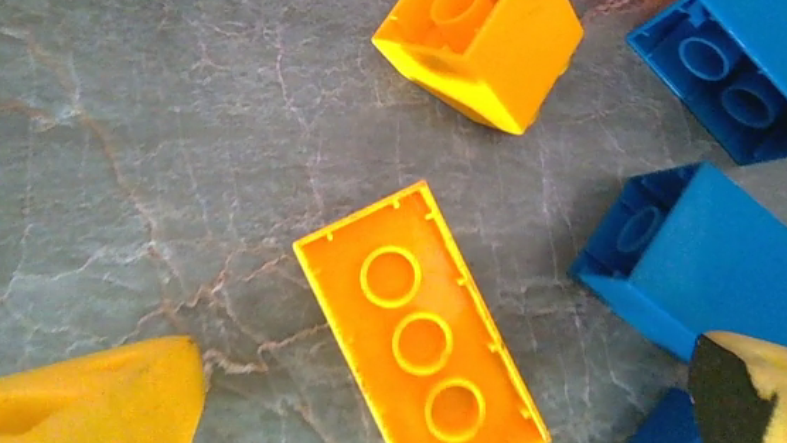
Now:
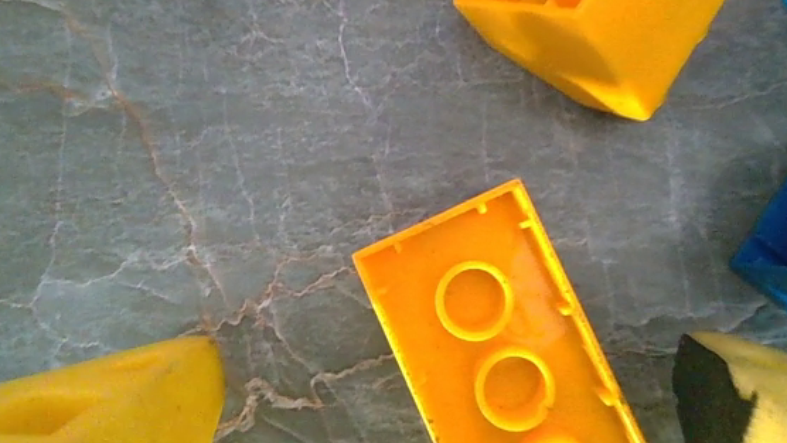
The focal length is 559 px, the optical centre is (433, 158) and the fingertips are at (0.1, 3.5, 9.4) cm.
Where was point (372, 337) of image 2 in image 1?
[308, 311]
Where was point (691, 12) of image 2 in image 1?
[552, 54]
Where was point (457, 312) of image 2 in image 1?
[378, 286]
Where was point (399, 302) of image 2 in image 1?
[331, 280]
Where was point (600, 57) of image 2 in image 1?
[485, 89]
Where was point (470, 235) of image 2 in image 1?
[387, 226]
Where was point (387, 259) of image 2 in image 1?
[321, 246]
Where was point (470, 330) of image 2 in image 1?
[388, 299]
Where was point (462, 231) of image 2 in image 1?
[380, 223]
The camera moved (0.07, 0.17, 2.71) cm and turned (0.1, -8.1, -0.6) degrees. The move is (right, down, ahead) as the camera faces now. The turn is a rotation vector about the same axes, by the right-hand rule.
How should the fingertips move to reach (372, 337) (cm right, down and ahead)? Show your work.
Match in image 1: (308, 311)
Lens distortion: small
Corrected for the turn = (308, 311) rotated by (-0.1, 8.1, 0.6) degrees = (387, 308)
Shift in y = 308 − 337 = -29 px
Pixels from centre = 308 − 158 = 150 px
Depth = (focal length × move down − pixels from centre × move ahead) / shift = (559 × 0.17 − 150 × 2.71) / (-29) = (95.03 − 406.5) / (-29) = -311.47 / (-29) = 10.7 cm
Right of the camera = (x − centre x) × depth / focal length = (372 − 433) × 10.7 / 559 = -1.2 cm
Down from the camera = (y − centre y) × depth / focal length = (337 − 158) × 10.7 / 559 = 3.4 cm
From the fingertips = (right, down, depth) − fingertips = (-1.2, 3.4, 10.7) − (0.1, 3.5, 9.4) = (-1.3, -0.1, 1.3) cm
Between the fingers? maybe
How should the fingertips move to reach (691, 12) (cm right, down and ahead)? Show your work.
Match in image 1: (552, 54)
Lens distortion: small
Corrected for the turn = (552, 54) rotated by (-0.1, 8.1, 0.6) degrees = (639, 52)
Shift in x = 639 − 691 = -52 px
Pixels from centre = 639 − 433 = 206 px
Depth = (focal length × move right − pixels from centre × move ahead) / shift = (559 × 0.07 − 206 × 2.71) / (-52) = (39.13 − 558.26) / (-52) = -519.13 / (-52) = 10.0 cm
Right of the camera = (x − centre x) × depth / focal length = (691 − 433) × 10.0 / 559 = 4.6 cm
Down from the camera = (y − centre y) × depth / focal length = (12 − 158) × 10.0 / 559 = -2.6 cm
From the fingertips = (right, down, depth) − fingertips = (4.6, -2.6, 10.0) − (0.1, 3.5, 9.4) = (4.5, -6.1, 0.6) cm
Between the fingers? no
